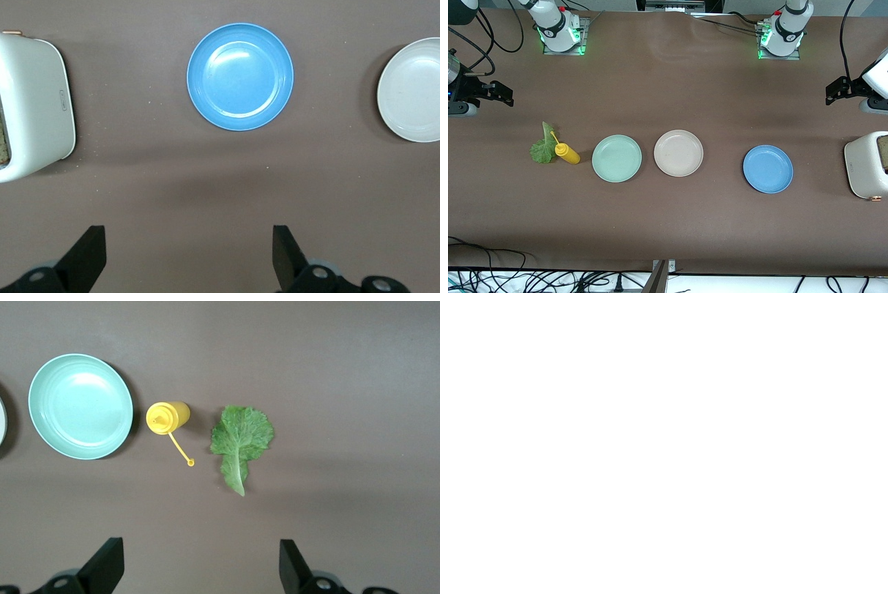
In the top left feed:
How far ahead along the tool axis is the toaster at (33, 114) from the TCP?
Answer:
26.8 cm
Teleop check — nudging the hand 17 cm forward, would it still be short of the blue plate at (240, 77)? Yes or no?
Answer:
Yes
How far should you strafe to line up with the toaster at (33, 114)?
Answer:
Left 25.4 cm
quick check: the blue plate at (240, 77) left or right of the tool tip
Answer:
Right
